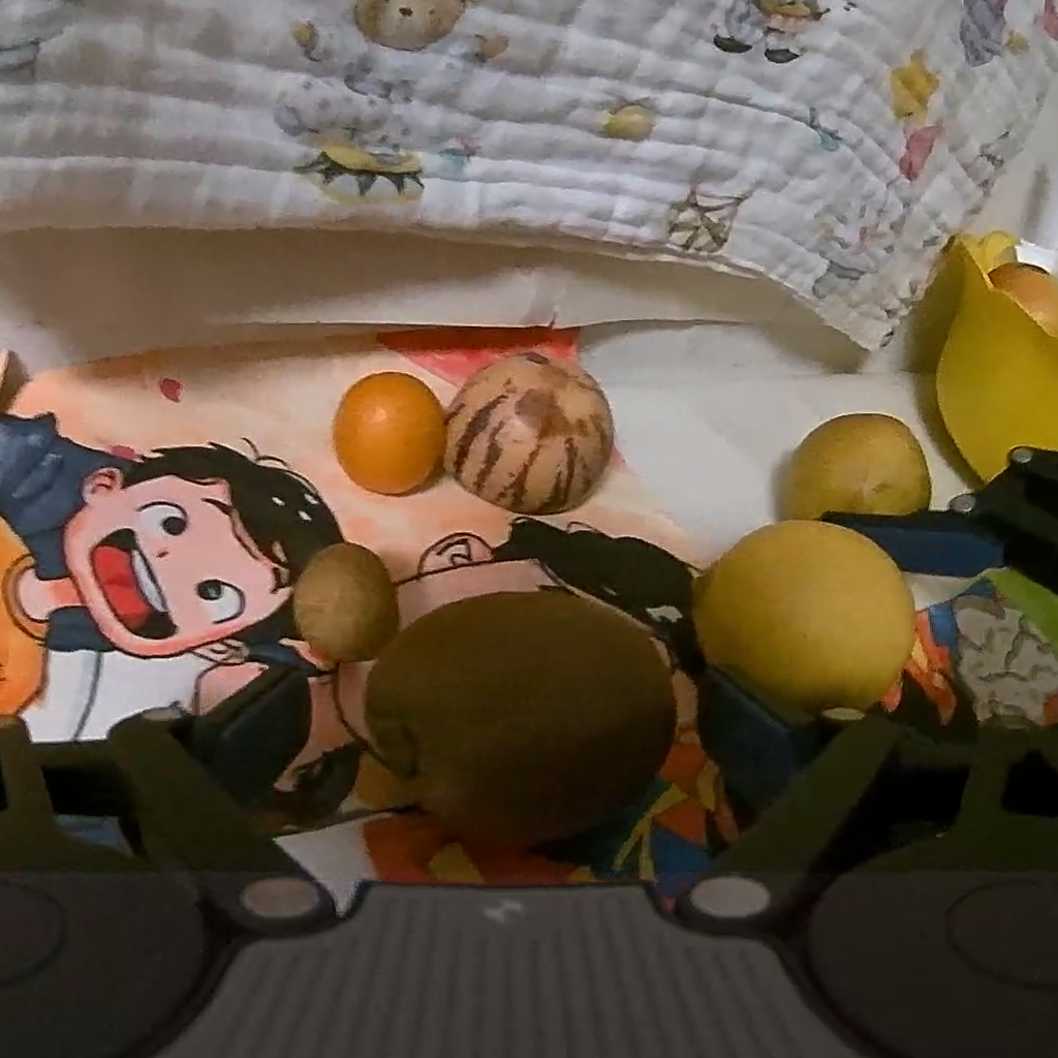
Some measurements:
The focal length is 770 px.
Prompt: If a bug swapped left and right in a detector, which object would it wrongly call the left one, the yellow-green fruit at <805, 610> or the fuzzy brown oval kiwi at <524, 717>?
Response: The yellow-green fruit.

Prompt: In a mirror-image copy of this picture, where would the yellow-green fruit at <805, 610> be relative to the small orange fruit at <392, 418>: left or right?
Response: Left.

